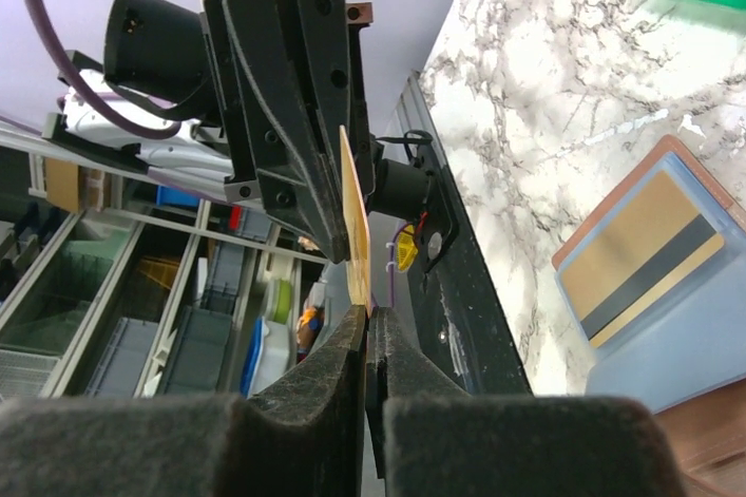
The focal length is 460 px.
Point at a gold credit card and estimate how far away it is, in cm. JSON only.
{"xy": [658, 240], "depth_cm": 22.0}
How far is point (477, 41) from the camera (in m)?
0.52
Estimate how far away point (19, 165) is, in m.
2.50
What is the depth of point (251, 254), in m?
2.69
